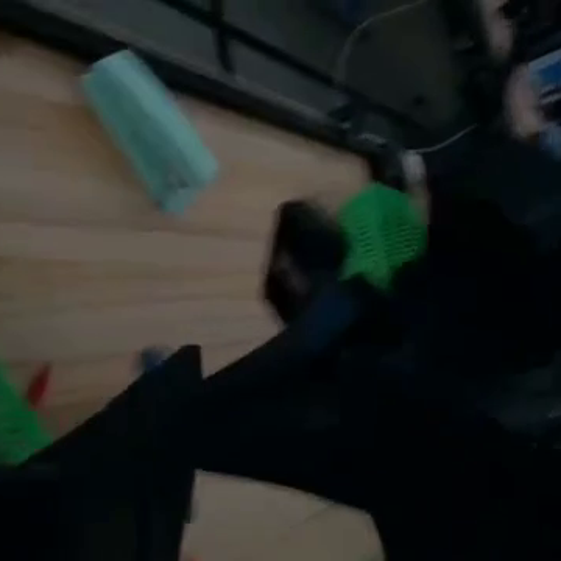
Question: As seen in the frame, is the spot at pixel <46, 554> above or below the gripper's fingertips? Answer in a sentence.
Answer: In the frame, the spot at pixel <46, 554> is below the gripper's fingertips.

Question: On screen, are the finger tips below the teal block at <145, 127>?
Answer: Yes.

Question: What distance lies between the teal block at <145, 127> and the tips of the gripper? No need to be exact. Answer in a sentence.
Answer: The gap from the gripper tips to the teal block at <145, 127> is around 12 inches.

